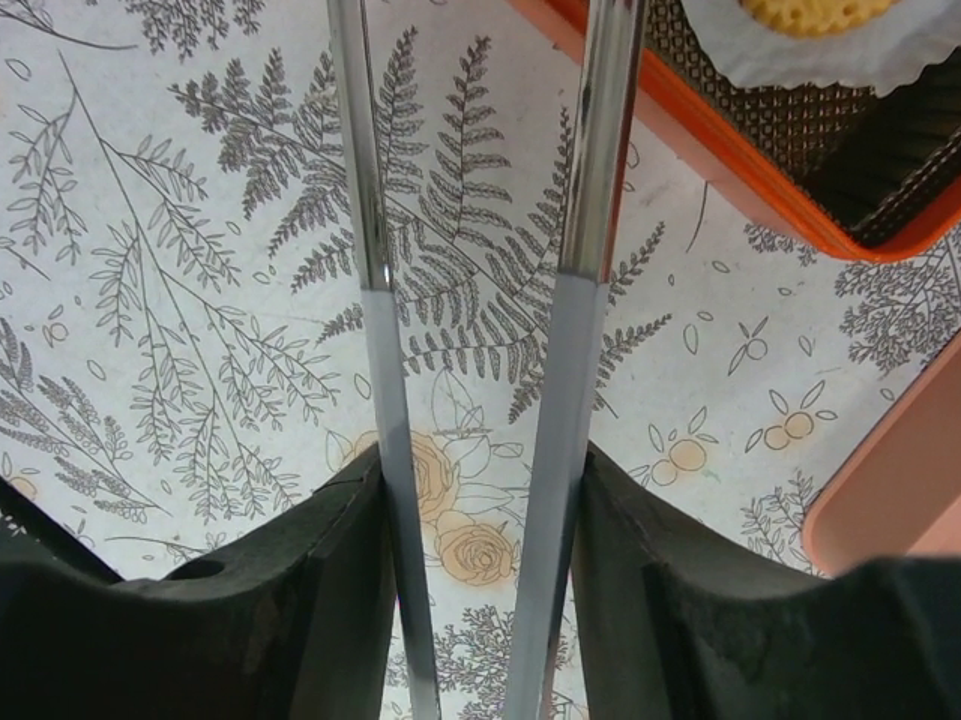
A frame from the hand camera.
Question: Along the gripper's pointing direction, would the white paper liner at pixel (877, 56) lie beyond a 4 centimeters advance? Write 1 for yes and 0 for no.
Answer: 1

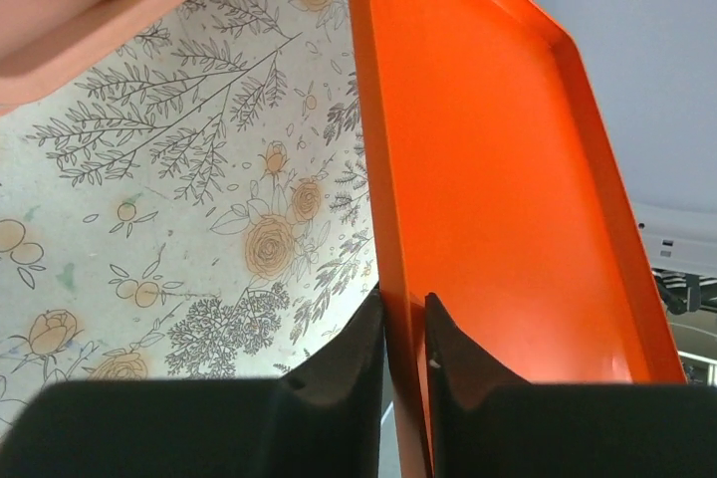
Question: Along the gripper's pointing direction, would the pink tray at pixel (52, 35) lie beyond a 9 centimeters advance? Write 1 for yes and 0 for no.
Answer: 0

